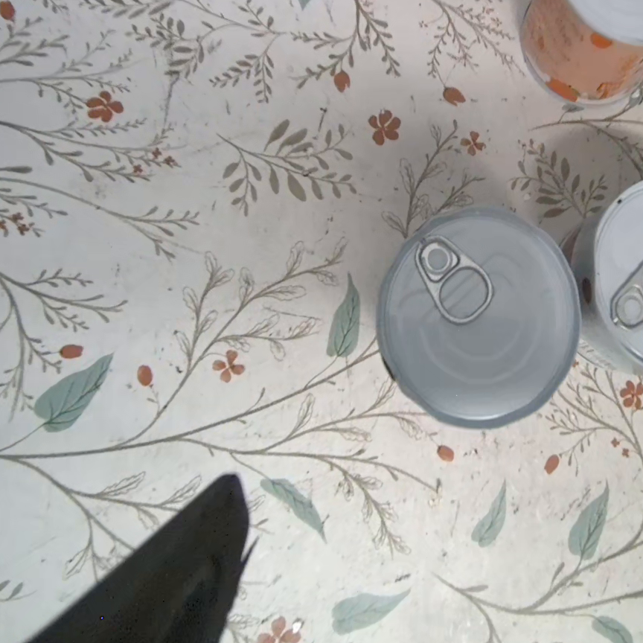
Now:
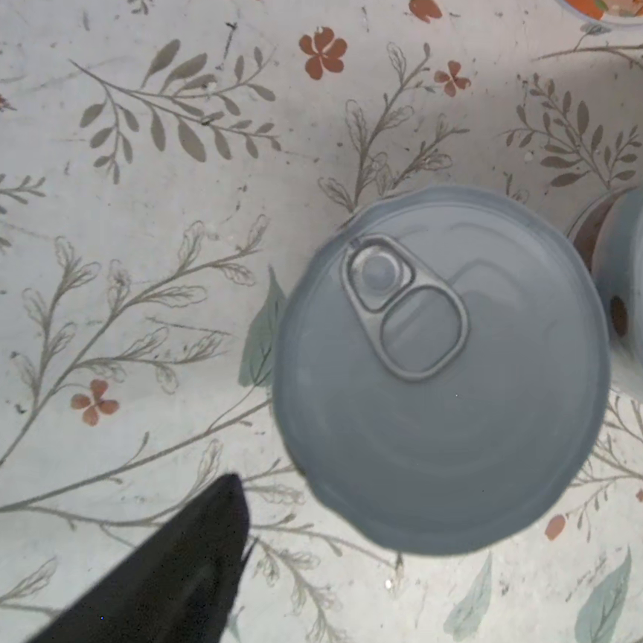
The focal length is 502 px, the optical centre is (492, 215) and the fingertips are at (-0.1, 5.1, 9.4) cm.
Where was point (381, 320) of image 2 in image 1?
[440, 287]
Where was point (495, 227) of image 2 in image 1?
[508, 232]
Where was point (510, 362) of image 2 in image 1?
[518, 314]
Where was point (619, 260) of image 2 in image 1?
[586, 255]
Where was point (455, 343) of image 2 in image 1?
[484, 302]
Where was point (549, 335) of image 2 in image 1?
[542, 298]
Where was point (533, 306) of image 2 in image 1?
[532, 280]
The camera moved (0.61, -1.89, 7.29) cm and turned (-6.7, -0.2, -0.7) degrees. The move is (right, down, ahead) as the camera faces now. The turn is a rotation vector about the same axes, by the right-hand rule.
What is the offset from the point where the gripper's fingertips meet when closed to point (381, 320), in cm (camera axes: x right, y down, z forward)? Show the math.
Same point in image 1: (440, 287)
Lens distortion: small
With the camera's turn undone = (440, 287) rotated by (6.7, 0.2, 0.7) degrees = (442, 227)
Disparity in y = 227 - 320 = -93 px
Pixels from centre = 227 - 215 = 12 px
Depth = (focal length × move down - pixels from centre × move ahead) / disparity = (502 × (-1.89) - 12 × 7.29) / (-93) = (-948.78 - 87.48) / (-93) = -1036.26 / (-93) = 11.1 cm
Right of the camera = (x - centre x) × depth / focal length = (381 - 492) × 11.1 / 502 = -2.5 cm
Down from the camera = (y - centre y) × depth / focal length = (320 - 215) × 11.1 / 502 = 2.3 cm
Offset = (right, down, depth) - fingertips = (-2.5, 2.3, 11.1) - (-0.1, 5.1, 9.4) = (-2.4, -2.8, 1.7) cm
Is that point where the fingertips would close? no
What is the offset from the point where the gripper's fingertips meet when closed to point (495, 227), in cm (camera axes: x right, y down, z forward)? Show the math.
Same point in image 1: (508, 232)
Lens distortion: small
With the camera's turn undone = (508, 232) rotated by (6.7, 0.2, 0.7) degrees = (510, 173)
Disparity in y = 173 - 227 = -54 px
Pixels from centre = 173 - 215 = -42 px
Depth = (focal length × move down - pixels from centre × move ahead) / disparity = (502 × (-1.89) - (-42) × 7.29) / (-54) = (-948.78 - (-306.18)) / (-54) = -642.6 / (-54) = 11.9 cm
Right of the camera = (x - centre x) × depth / focal length = (495 - 492) × 11.9 / 502 = 0.1 cm
Down from the camera = (y - centre y) × depth / focal length = (227 - 215) × 11.9 / 502 = 0.3 cm
Offset = (right, down, depth) - fingertips = (0.1, 0.3, 11.9) - (-0.1, 5.1, 9.4) = (0.2, -4.8, 2.5) cm
Is that point where the fingertips would close? no
